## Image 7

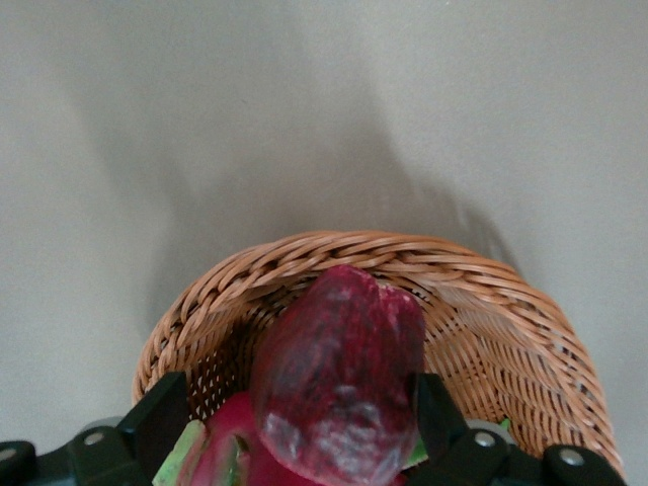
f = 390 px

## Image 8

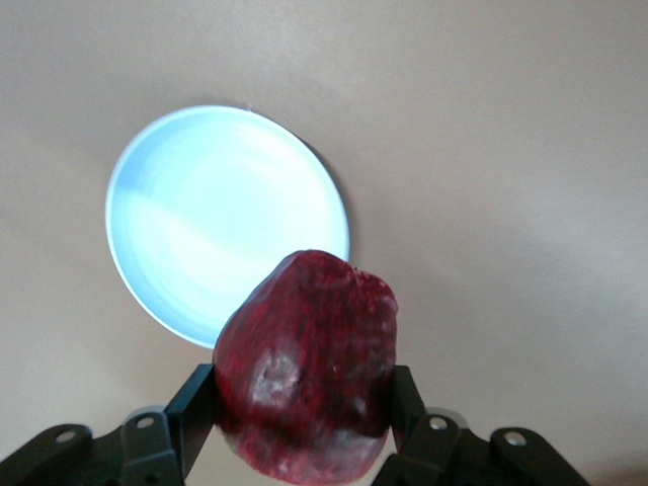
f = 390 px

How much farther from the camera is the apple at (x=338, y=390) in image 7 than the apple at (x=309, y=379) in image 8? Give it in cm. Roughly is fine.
2 cm.
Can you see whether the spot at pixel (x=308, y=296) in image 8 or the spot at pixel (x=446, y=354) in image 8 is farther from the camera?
The spot at pixel (x=446, y=354) in image 8.
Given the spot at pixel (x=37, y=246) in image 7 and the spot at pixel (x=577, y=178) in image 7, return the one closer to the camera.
The spot at pixel (x=577, y=178) in image 7.
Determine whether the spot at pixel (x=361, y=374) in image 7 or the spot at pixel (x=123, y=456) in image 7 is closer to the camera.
The spot at pixel (x=123, y=456) in image 7.
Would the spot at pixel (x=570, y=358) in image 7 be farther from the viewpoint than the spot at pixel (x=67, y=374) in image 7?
Nope.
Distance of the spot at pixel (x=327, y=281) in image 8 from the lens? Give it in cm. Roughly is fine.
13 cm.
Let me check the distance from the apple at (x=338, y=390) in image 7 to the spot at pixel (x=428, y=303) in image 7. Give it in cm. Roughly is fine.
11 cm.
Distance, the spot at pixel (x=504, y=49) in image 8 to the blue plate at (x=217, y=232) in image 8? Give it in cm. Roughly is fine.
26 cm.
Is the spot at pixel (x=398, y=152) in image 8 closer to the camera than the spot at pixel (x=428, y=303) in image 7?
Nope.
